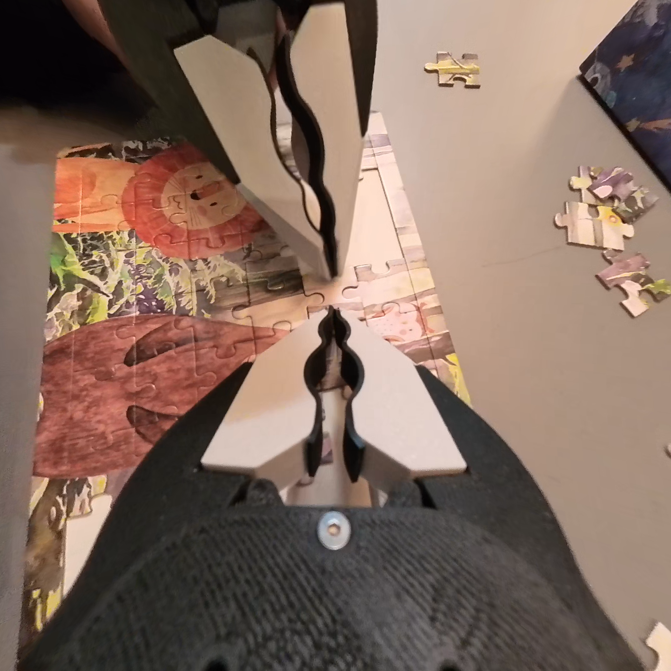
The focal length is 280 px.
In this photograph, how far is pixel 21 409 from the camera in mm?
141

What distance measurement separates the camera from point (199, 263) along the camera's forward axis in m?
0.17

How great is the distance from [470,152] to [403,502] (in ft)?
0.73

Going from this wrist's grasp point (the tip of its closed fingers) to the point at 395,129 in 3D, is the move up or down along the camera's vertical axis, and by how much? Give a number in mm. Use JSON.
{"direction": "up", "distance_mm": 130}

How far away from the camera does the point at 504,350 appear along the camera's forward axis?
156 millimetres

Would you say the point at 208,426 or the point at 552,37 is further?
the point at 552,37

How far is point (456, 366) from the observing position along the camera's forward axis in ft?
0.50

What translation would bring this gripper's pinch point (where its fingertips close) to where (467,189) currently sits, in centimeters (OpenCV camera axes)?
(8.7, -8.2, 3.3)

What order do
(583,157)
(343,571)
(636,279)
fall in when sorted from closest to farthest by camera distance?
(343,571)
(636,279)
(583,157)

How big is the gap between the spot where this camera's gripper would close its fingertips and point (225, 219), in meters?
0.09

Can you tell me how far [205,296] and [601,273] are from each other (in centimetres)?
23.4

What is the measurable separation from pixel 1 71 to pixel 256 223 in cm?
19.8

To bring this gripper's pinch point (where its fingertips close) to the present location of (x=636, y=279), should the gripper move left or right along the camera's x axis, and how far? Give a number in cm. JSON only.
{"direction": "right", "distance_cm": 18.0}

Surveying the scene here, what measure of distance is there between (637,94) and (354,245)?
0.722 ft

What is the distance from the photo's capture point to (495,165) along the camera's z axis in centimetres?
19.1

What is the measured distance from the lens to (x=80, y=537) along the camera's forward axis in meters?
0.13

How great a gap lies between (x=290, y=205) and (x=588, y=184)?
20.2 centimetres

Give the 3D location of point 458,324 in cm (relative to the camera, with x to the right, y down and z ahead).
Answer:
(7.0, -0.6, 15.9)

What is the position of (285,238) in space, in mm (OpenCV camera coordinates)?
(-24, -46, 135)

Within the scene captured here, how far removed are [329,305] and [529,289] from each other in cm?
11.9

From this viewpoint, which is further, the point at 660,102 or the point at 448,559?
the point at 660,102

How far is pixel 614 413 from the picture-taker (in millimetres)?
147

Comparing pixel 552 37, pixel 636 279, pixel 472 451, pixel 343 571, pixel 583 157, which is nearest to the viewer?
pixel 343 571

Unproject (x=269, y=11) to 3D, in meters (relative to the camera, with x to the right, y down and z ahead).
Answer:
(-0.025, -0.123, 0.107)

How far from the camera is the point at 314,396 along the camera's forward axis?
0.08m

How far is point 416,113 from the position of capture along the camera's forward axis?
202 millimetres

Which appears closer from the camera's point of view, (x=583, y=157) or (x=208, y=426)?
(x=208, y=426)
